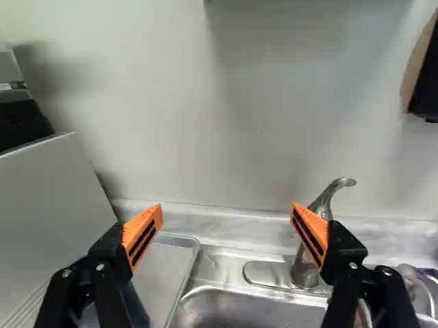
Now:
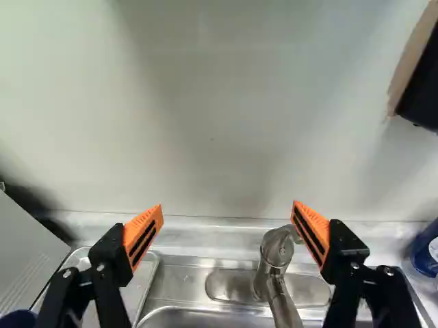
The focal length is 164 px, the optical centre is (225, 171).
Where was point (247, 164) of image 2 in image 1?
[288, 154]
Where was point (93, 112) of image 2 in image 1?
[178, 110]
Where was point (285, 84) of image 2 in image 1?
[321, 89]
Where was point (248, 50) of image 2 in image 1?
[296, 67]
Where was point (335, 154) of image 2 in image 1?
[362, 146]
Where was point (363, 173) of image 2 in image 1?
[388, 165]
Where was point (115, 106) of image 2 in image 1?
[195, 106]
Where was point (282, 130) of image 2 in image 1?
[318, 125]
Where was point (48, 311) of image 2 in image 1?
on the gripper
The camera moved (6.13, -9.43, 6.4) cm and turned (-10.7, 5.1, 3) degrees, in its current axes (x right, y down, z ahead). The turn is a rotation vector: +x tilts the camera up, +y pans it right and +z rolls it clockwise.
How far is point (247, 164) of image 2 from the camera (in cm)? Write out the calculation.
In image 1: (288, 154)
Lens distortion: small
Without the rotation = (288, 154) rotated by (10.7, -5.1, -3) degrees = (272, 120)
Shift in y = 120 − 164 = -44 px
Pixels from centre = 120 − 171 = -51 px
Depth = (focal length × move down − pixels from centre × move ahead) / shift = (164 × (-9.43) − (-51) × 6.4) / (-44) = (-1546.52 − (-326.4)) / (-44) = -1220.12 / (-44) = 27.7 cm
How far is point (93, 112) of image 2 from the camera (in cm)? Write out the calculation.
In image 1: (178, 110)
Lens distortion: small
Without the rotation = (178, 110) rotated by (10.7, -5.1, -3) degrees = (152, 73)
Shift in x = 152 − 93 = 59 px
Pixels from centre = 152 − 225 = -73 px
Depth = (focal length × move right − pixels from centre × move ahead) / shift = (164 × 6.13 − (-73) × 6.4) / 59 = (1005.32 − (-467.2)) / 59 = 1472.52 / 59 = 25.0 cm
